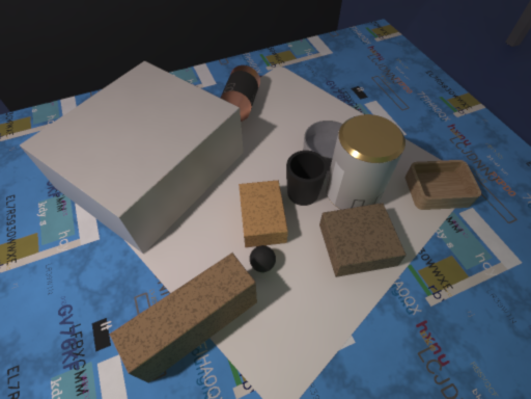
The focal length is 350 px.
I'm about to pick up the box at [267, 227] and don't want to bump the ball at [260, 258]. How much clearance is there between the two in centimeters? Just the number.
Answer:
0.9
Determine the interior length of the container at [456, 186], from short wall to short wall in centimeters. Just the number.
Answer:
7.0
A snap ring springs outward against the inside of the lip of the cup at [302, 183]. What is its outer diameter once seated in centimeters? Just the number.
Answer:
4.2
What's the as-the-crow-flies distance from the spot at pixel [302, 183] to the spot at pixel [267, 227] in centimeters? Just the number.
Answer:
6.7
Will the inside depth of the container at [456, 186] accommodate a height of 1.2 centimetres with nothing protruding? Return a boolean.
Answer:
true
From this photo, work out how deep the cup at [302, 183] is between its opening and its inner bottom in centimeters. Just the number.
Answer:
5.3
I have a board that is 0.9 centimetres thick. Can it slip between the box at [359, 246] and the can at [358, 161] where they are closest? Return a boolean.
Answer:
false
